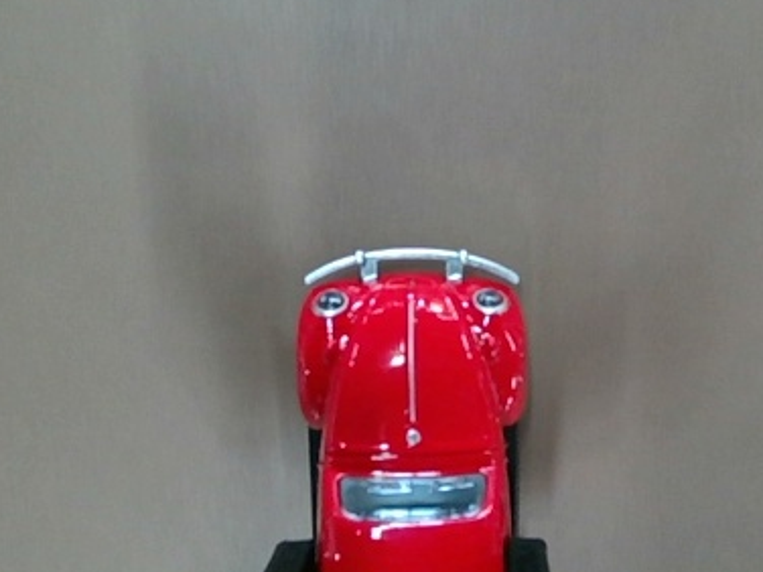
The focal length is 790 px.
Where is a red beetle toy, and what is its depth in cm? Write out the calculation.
Pixel: (412, 502)
Edges: (317, 506), (512, 506)
Size in pixels = 512 - 317 = 195 px
Real size: about 3.5 cm
Distance from the camera = focal length * real size / size in pixels = 790 * 3.5 / 195 = 14.2 cm
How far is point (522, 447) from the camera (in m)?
0.17
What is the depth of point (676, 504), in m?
0.18
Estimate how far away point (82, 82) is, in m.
0.16
